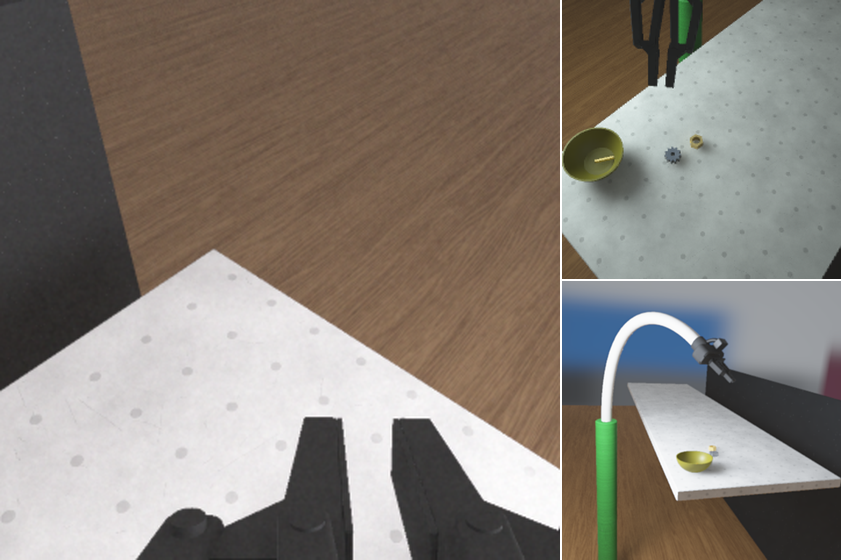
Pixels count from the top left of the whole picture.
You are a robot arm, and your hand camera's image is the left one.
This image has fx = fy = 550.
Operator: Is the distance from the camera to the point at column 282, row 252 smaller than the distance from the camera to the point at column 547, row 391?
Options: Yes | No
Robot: No
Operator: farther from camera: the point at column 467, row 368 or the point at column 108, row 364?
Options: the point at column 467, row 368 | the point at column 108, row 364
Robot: the point at column 467, row 368
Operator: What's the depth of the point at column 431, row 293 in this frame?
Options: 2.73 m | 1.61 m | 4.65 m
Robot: 1.61 m
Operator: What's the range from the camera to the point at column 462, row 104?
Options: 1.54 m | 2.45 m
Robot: 2.45 m
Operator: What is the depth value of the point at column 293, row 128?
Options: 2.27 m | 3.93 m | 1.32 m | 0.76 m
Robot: 2.27 m
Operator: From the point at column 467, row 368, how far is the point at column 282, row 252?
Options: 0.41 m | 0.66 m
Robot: 0.66 m
